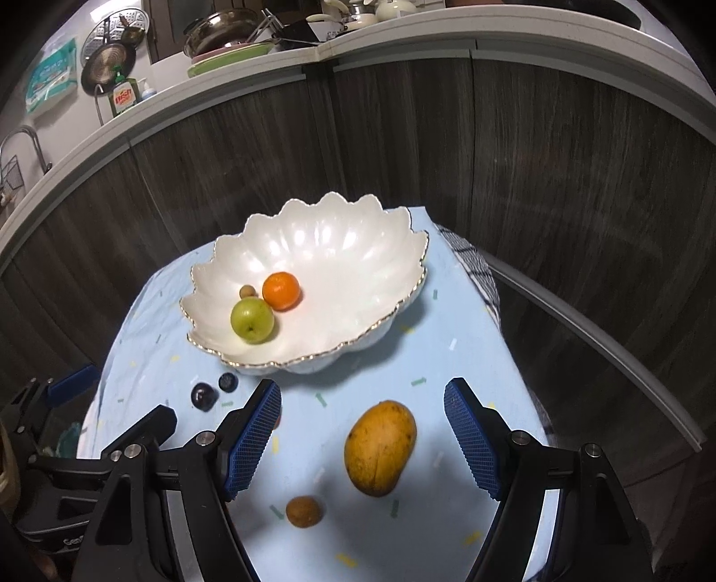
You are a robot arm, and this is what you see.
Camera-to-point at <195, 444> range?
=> 0.066 meters
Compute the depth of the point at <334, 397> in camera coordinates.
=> 0.243 meters
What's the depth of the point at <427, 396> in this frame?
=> 0.228 meters
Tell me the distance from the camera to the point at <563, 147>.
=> 0.212 meters
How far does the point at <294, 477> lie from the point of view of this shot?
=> 0.193 meters
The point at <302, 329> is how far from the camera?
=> 0.295 meters
